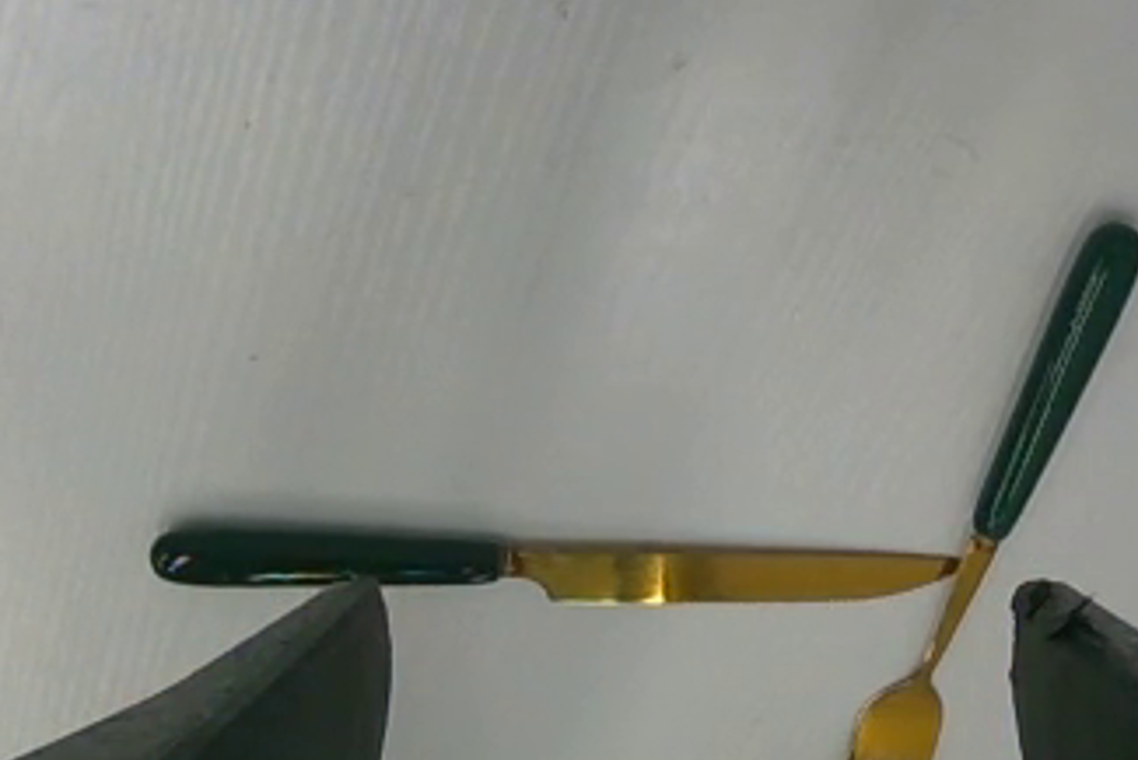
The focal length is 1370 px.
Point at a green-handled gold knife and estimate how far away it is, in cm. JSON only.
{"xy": [218, 555], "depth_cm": 32.4}
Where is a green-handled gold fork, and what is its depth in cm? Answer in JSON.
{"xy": [898, 730], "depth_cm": 37.3}
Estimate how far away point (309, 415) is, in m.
0.313
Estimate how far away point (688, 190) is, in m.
0.293
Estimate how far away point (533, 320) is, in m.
0.306
